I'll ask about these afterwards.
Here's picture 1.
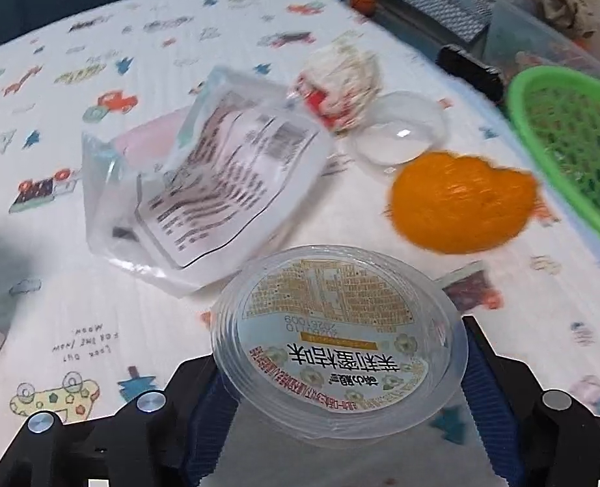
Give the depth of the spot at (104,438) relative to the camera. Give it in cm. 7.1 centimetres
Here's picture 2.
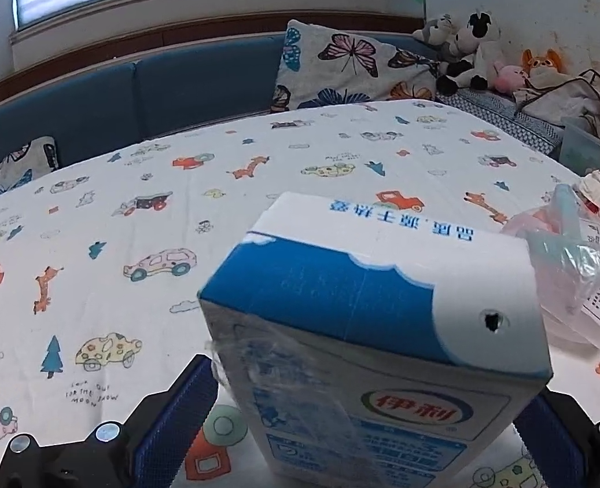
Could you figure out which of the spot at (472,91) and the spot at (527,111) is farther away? The spot at (472,91)
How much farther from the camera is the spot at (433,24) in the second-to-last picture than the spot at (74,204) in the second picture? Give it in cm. 64.2 centimetres
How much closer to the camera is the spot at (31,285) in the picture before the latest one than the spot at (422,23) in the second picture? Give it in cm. 127.2 centimetres
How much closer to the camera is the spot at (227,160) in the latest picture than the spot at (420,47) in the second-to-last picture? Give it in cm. 63.0 centimetres
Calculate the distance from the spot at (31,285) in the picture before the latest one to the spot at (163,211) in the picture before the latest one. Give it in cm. 9.7 centimetres
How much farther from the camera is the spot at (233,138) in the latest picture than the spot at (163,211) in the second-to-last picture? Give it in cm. 24.2 centimetres
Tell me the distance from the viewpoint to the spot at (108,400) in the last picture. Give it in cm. 15.3 centimetres
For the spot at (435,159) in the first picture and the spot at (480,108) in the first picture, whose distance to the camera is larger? The spot at (480,108) in the first picture
